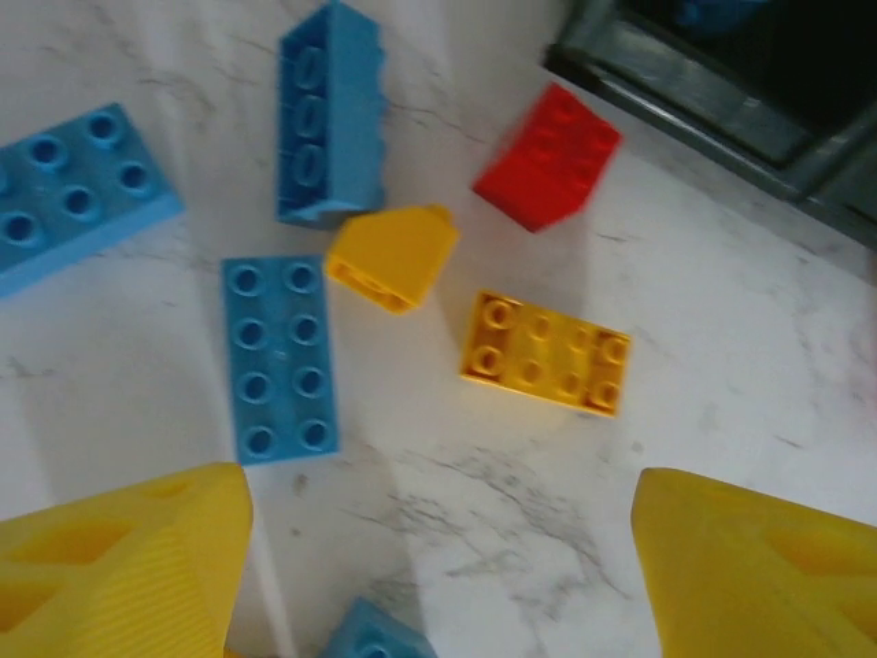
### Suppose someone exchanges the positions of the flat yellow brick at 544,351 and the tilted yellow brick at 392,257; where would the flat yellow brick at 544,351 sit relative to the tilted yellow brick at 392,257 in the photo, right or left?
Left

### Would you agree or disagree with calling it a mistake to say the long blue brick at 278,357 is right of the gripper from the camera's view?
Agree

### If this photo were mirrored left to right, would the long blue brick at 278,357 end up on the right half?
Yes

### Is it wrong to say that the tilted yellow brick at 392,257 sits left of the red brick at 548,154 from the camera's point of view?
No

